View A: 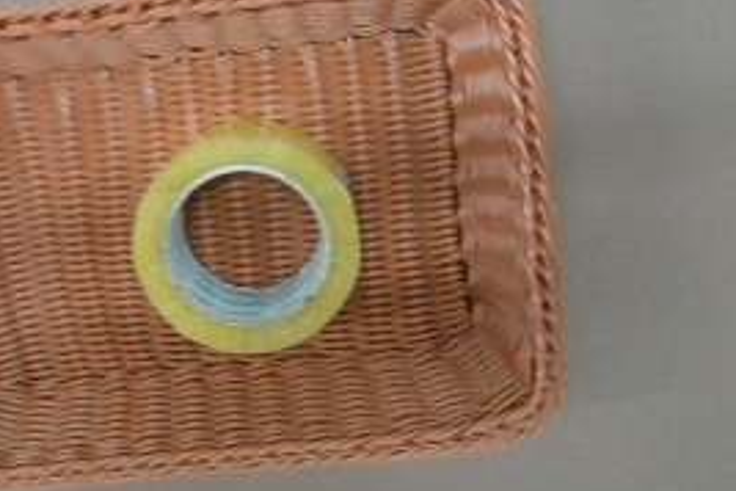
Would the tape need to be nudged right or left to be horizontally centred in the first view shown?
right
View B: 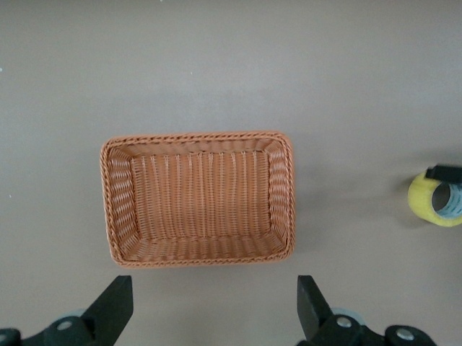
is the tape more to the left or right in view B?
right
